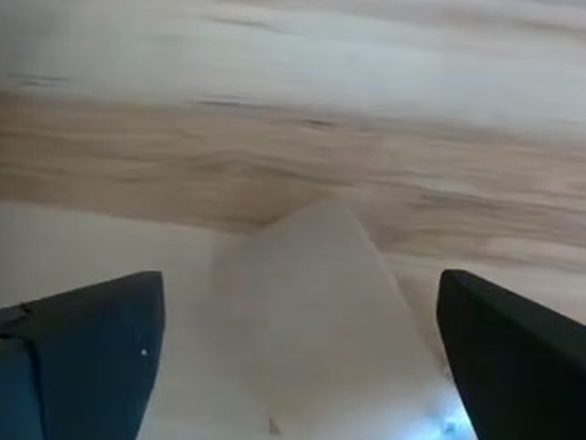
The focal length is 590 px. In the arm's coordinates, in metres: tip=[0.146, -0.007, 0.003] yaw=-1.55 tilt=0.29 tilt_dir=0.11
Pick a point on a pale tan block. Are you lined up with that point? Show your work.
Pale tan block: at (341, 346)
Where the gripper would land: (297, 285)
Offset right in the image ~ 0.009 m
Offset up in the image ~ -0.013 m
Image right, in the arm's axes = (cos(yaw), sin(yaw)) = (cos(-1.55), sin(-1.55)) = (0.021, -1.000)
Image up, in the arm's axes = (-sin(yaw), cos(yaw)) = (1.000, 0.021)
Move = offset right * image right + offset up * image up = 0.009 * (0.021, -1.000) + (-0.013) * (1.000, 0.021) = (-0.013, -0.009) m
Goal = tip + move = (0.146, -0.007) + (-0.013, -0.009) = (0.133, -0.016) m
Length of the move = sqrt((-0.013)**2 + (-0.009)**2) = 0.016 m
Lined up (within 0.02 m)? 0.016 < 0.02, so yes
